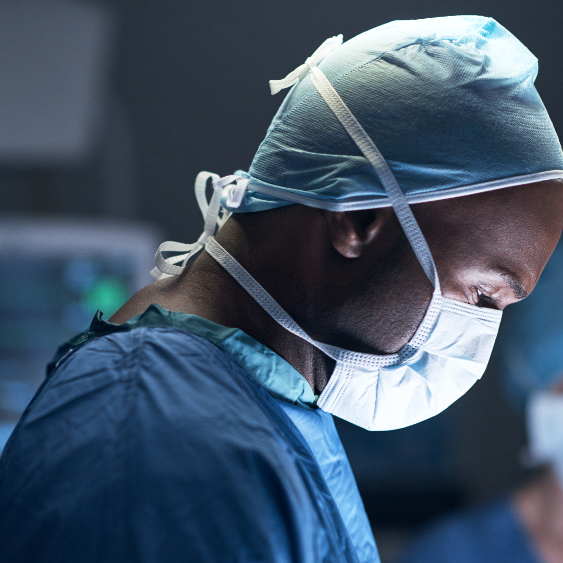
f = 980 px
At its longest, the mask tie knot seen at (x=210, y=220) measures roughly 3 inches.
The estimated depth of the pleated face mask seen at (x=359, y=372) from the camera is 25 inches.
